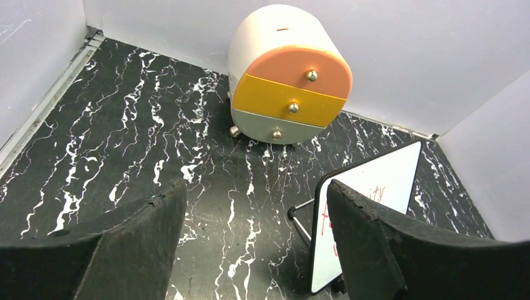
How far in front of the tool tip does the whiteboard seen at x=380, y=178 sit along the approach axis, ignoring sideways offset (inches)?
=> 6.8 inches in the pointing direction.
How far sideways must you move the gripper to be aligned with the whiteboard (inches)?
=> Should be 8.0 inches right.
